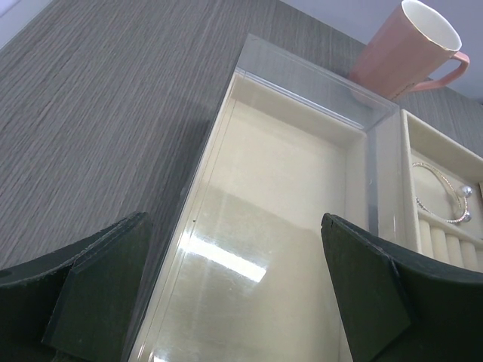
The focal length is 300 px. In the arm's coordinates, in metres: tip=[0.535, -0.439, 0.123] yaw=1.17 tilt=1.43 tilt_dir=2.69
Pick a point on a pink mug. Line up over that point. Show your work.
Pink mug: pixel (416, 41)
Spot straight below the gripper: (198, 267)
Gap right in the picture: about 0.196 m
Gap up in the picture: about 0.224 m
Picture right, in the arm's axes = (cos(yaw), sin(yaw)) = (cos(1.17), sin(1.17)) = (0.390, 0.921)
Picture up, in the arm's axes = (-sin(yaw), cos(yaw)) = (-0.921, 0.390)
Move = gap right * picture right + gap up * picture up = 0.196 * (0.390, 0.921) + 0.224 * (-0.921, 0.390) = (-0.130, 0.268) m
New position = tip + move = (0.535, -0.439) + (-0.130, 0.268) = (0.405, -0.171) m
Distance to move = sqrt((-0.130)^2 + 0.268^2) = 0.298 m
Lined up to begin with (within 0.02 m)? 0.298 >= 0.02, so no
